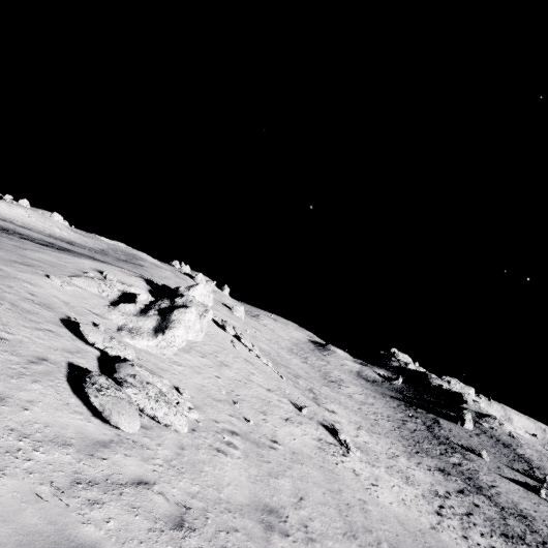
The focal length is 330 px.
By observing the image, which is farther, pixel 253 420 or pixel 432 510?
pixel 432 510

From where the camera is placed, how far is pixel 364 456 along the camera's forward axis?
22025mm

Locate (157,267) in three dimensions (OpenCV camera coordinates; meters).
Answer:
(-21.57, -1.04, 62.19)

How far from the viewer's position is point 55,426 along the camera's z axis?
652cm

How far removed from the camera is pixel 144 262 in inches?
2394

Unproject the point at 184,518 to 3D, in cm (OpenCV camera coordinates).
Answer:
(-173, 478, 644)

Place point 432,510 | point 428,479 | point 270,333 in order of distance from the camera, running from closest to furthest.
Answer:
point 432,510, point 428,479, point 270,333

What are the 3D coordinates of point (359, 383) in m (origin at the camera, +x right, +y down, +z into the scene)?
(19.98, 25.67, 76.37)

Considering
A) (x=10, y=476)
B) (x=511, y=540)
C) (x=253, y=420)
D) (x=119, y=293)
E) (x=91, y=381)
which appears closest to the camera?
(x=10, y=476)

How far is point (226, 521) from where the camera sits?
7.22 m

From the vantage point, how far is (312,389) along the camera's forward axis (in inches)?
1614

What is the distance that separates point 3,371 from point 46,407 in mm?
1299

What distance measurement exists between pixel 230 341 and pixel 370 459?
12.6 m

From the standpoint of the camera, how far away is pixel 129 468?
6.81 m

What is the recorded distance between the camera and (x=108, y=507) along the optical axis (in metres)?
5.52

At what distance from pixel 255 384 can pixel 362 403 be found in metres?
42.1

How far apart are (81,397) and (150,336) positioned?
657 cm

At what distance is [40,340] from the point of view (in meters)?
9.30

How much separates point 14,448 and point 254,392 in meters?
14.4

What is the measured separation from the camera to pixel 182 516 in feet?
21.2

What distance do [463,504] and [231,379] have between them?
2158 centimetres

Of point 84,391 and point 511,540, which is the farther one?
point 511,540
